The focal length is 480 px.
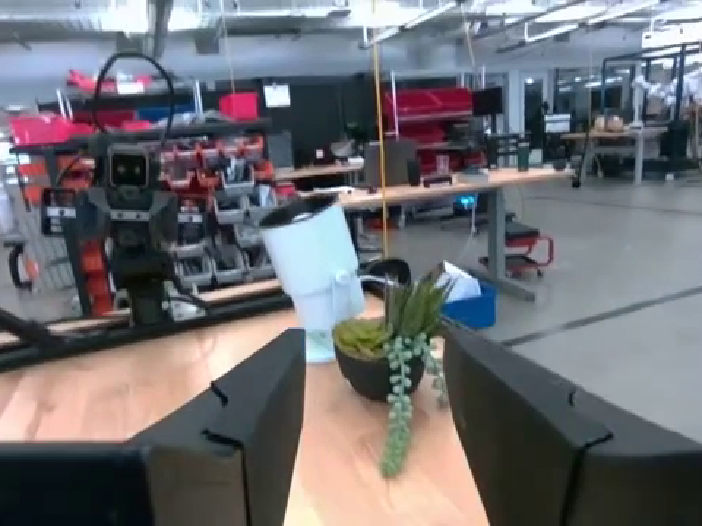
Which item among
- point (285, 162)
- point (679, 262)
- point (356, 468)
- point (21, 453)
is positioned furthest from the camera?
point (285, 162)

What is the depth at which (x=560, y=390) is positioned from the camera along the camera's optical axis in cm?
7.5

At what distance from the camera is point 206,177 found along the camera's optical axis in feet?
7.306

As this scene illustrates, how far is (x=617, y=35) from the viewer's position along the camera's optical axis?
5632mm

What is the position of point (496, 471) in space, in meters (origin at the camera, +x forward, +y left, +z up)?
(0.082, -0.025, -0.036)

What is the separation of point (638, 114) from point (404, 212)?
3154 mm

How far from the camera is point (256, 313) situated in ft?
2.511

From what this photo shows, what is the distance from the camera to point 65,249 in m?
2.473

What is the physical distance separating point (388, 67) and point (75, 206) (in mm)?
5280

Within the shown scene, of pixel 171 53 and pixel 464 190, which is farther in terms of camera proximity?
pixel 171 53

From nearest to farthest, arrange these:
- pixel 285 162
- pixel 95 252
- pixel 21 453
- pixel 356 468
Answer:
pixel 21 453 → pixel 356 468 → pixel 95 252 → pixel 285 162

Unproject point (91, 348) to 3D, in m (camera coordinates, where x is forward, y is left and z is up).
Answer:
(0.673, 0.382, -0.126)

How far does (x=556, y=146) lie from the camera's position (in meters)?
5.783

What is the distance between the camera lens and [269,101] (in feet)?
15.436

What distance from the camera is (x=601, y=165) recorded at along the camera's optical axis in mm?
6034

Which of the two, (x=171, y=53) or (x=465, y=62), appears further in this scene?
(x=465, y=62)

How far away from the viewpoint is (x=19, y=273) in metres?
3.872

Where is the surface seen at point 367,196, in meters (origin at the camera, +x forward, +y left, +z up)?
(2.556, -0.085, 0.357)

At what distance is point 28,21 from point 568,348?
550.7 centimetres

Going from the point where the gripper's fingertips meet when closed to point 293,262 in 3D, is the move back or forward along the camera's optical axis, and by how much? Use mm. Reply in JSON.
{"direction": "forward", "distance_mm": 443}

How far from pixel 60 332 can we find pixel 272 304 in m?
0.315

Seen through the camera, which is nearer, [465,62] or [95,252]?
[95,252]

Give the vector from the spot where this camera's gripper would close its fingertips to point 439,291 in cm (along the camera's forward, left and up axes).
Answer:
(37.5, -8.4, -1.0)

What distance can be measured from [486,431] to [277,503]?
0.039m

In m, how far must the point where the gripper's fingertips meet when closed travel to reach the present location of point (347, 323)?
0.389

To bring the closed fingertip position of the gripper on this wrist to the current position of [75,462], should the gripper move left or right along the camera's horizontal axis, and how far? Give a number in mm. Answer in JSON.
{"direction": "left", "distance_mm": 25}

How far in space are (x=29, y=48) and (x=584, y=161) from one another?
20.931 feet
